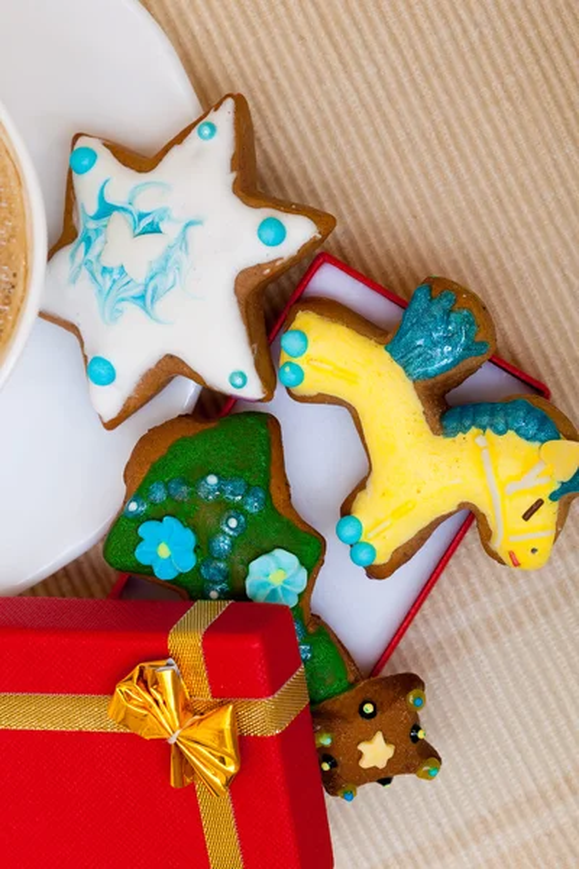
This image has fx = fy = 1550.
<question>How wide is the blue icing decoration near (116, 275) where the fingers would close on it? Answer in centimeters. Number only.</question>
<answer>3.4</answer>
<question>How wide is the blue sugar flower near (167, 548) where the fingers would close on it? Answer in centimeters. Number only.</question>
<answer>1.6</answer>
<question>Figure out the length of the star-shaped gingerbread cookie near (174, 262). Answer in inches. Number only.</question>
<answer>3.2</answer>
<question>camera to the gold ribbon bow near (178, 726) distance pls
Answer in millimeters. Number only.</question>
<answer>346</answer>
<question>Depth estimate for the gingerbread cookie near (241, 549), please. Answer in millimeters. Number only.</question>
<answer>370</answer>
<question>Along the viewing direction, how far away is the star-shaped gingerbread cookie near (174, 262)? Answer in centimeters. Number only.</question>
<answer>36.0</answer>
